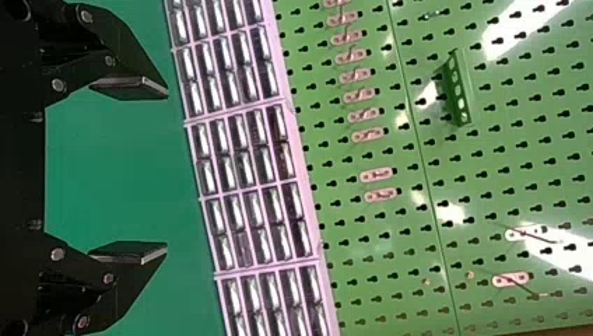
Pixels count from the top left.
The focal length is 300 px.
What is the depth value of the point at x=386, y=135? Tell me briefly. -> 29.0 inches.
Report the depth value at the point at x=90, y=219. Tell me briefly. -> 14.7 inches or so.
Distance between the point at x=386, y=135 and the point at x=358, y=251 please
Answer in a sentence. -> I get 11.5 inches.
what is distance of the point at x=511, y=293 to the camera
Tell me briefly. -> Somewhere near 27.1 inches.
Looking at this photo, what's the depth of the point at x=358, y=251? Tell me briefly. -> Approximately 29.3 inches.
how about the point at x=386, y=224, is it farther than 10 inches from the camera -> Yes.
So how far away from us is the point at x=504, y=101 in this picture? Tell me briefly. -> 27.4 inches from the camera.
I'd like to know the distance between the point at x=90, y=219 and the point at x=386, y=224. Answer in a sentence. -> I get 23.7 inches.
